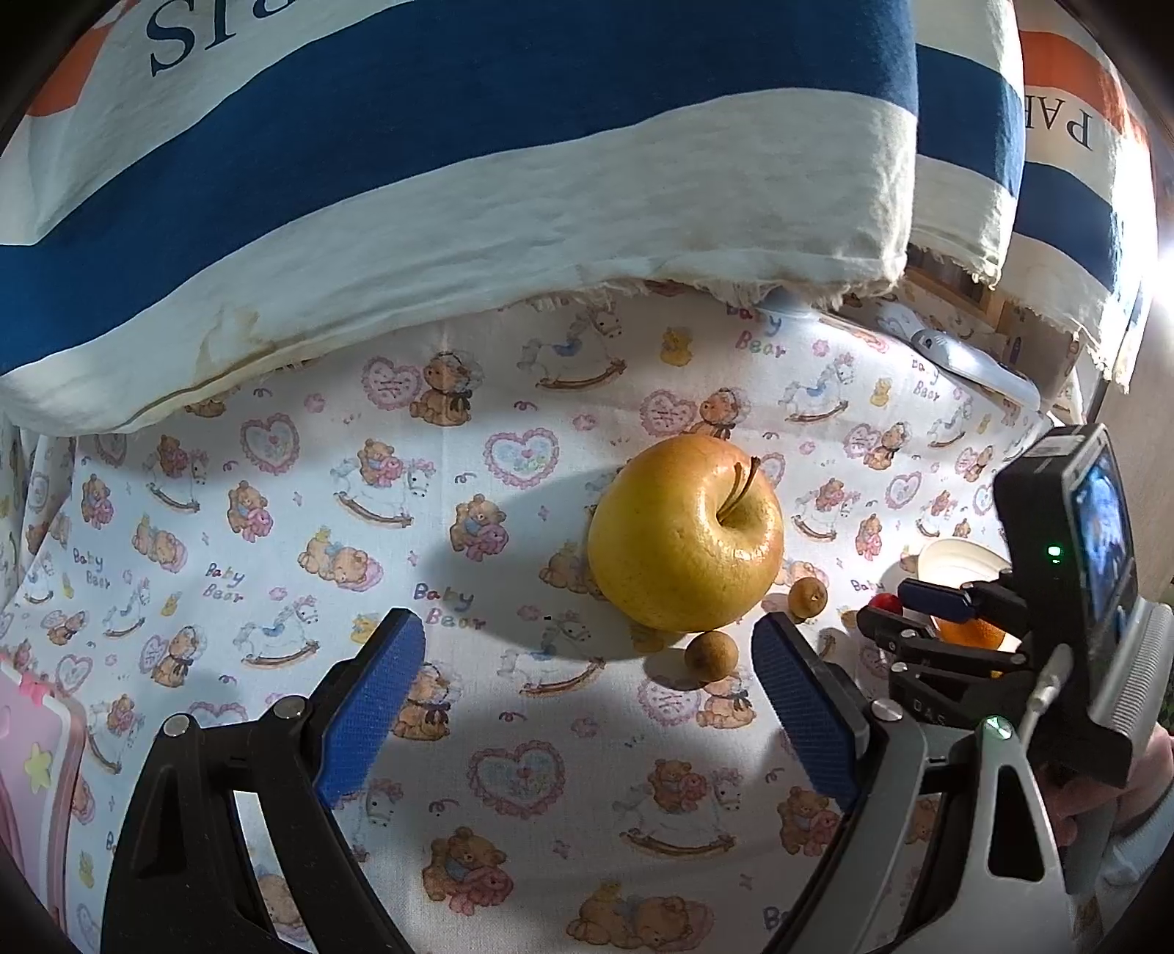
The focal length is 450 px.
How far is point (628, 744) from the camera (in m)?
0.159
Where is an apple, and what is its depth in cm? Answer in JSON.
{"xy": [687, 531], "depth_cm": 16.8}
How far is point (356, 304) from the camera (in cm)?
10.8
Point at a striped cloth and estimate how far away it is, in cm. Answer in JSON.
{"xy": [299, 223], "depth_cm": 9.4}
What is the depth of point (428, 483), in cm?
21.3
